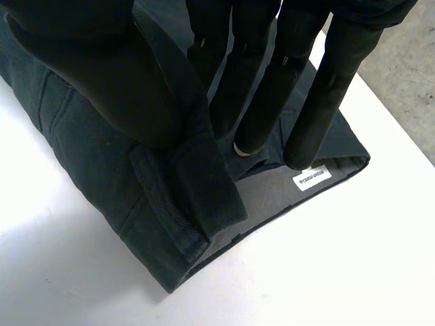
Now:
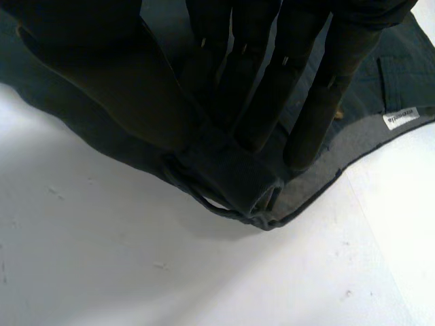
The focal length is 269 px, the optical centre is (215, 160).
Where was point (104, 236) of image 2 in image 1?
out of view
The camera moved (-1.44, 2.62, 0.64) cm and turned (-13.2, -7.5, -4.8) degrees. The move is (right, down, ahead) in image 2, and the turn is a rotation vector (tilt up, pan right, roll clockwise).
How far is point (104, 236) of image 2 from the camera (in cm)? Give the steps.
Same point in image 1: out of view, so can't triangulate
Depth by eye: about 13.4 cm
